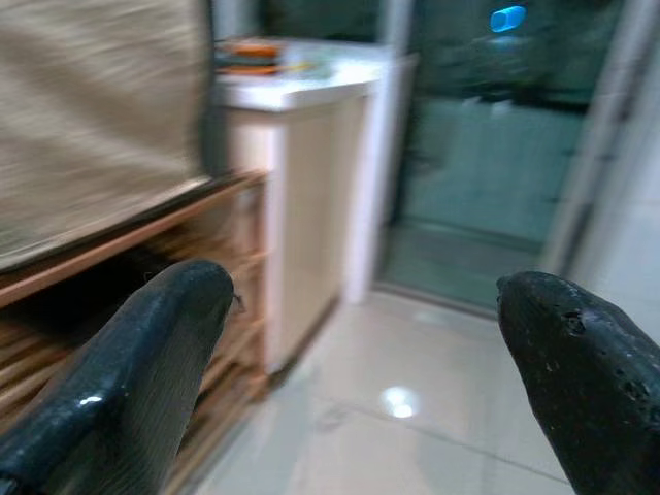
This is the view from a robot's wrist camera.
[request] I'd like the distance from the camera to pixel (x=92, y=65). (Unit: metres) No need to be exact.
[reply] 0.47 meters
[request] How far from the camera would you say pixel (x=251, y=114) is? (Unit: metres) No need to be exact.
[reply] 0.84 meters
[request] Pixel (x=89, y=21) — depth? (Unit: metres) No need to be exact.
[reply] 0.45 meters
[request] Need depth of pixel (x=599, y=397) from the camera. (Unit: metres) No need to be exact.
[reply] 0.07 meters
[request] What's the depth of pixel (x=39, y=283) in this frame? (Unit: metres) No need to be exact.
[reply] 0.47 meters
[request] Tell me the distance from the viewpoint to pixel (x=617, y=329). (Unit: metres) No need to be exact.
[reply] 0.07 meters
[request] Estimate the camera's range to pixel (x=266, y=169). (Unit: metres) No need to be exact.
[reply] 0.86 meters
